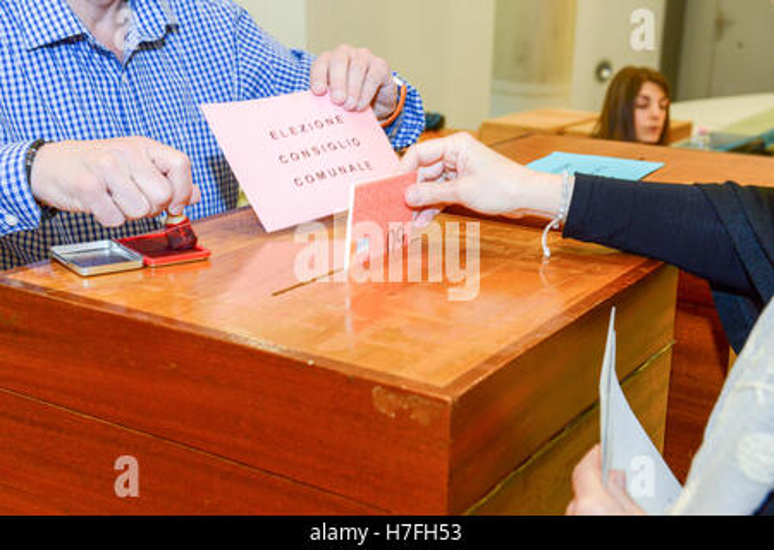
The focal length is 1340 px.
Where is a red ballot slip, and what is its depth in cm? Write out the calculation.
Pixel: (379, 219)
Edges: (348, 268), (403, 174)
Size in the image = sqrt((403 - 348)^2 + (268 - 174)^2) = 109 px
Real size ≈ 11.0 cm
Depth = focal length * real size / size in the image = 1340 * 11.0 / 109 = 135.2 cm
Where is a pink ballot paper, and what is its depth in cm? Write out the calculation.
Pixel: (300, 153)
Edges: (219, 143), (396, 167)
Size in the image = sqrt((396 - 219)^2 + (167 - 143)^2) = 179 px
Real size ≈ 19.2 cm
Depth = focal length * real size / size in the image = 1340 * 19.2 / 179 = 143.7 cm
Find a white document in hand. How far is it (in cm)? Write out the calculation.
Pixel: (632, 442)
Edges: (613, 310), (657, 514)
Size in the image = sqrt((657 - 613)^2 + (514 - 310)^2) = 209 px
Real size ≈ 18.4 cm
Depth = focal length * real size / size in the image = 1340 * 18.4 / 209 = 118.0 cm
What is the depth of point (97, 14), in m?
1.69
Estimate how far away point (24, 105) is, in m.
1.65
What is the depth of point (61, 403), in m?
1.26
